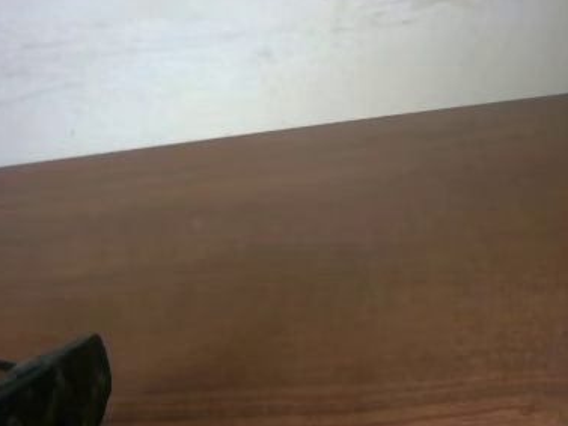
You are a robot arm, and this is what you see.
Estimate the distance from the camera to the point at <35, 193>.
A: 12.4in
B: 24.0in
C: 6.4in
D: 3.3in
B
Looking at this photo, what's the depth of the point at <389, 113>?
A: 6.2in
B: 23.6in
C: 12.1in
B
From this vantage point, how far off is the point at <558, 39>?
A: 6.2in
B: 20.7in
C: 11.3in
B
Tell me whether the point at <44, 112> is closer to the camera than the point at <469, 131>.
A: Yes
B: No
B
